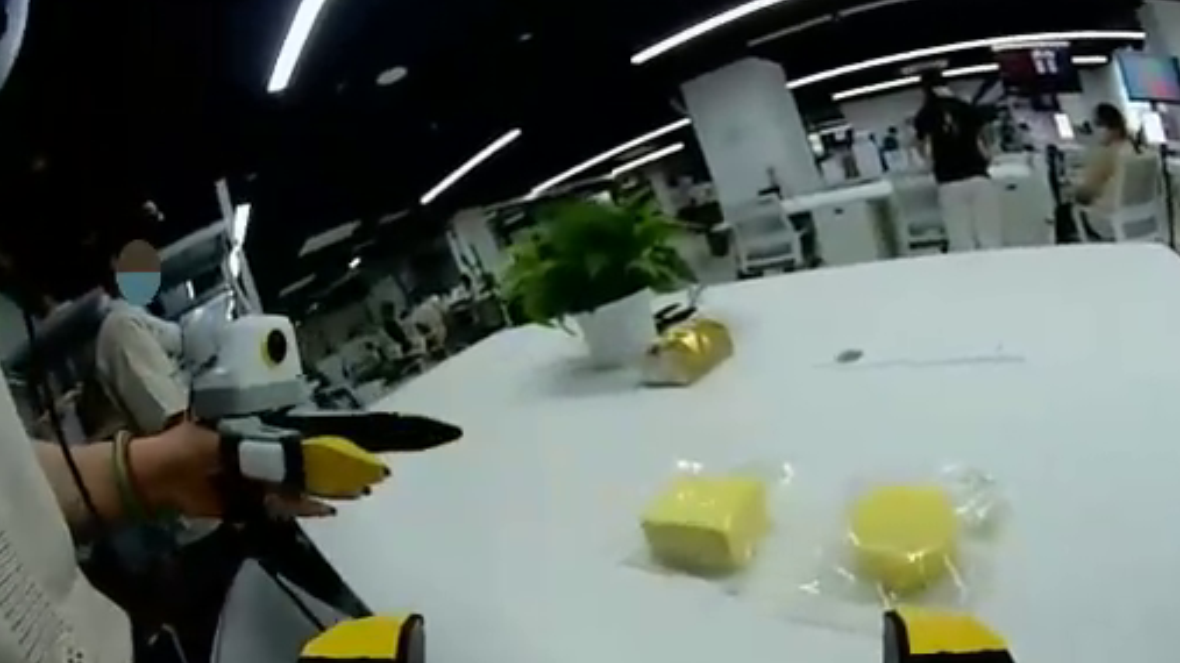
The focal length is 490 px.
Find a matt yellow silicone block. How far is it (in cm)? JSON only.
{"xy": [704, 526], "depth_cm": 35.8}
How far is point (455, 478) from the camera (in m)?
0.72
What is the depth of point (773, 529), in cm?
38.8
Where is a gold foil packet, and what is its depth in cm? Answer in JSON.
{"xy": [692, 347], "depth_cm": 74.8}
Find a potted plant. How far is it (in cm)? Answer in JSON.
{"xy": [594, 261], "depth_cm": 80.7}
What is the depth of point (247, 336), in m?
0.23
